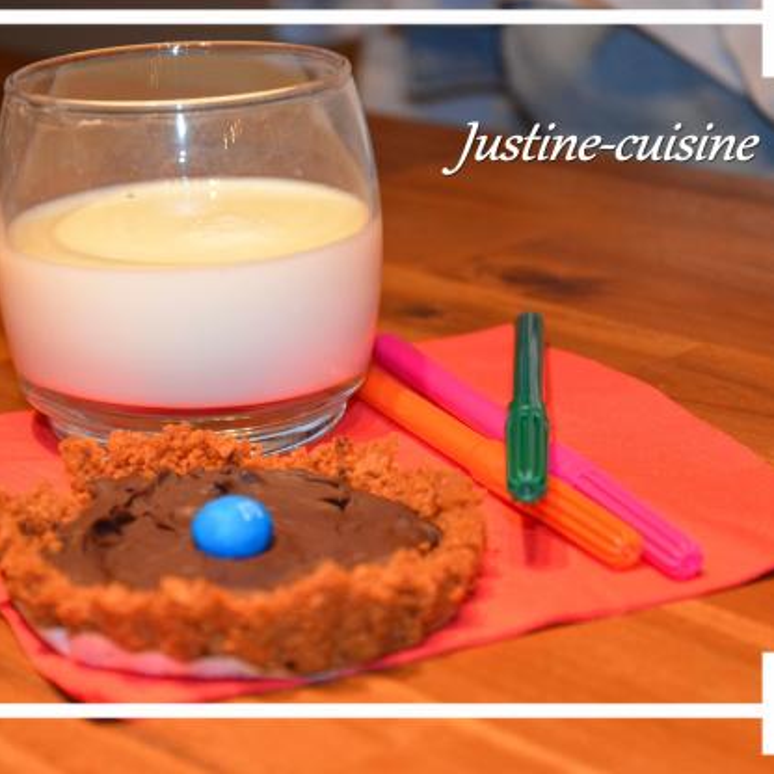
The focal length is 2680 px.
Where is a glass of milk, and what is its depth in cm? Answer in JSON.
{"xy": [186, 239], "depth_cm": 50.1}
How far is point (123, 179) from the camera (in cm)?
51.4
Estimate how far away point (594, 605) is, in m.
0.444
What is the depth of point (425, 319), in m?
0.606
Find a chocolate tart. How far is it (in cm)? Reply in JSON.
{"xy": [259, 605], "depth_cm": 41.3}
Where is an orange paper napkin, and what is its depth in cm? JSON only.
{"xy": [516, 557], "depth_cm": 46.1}
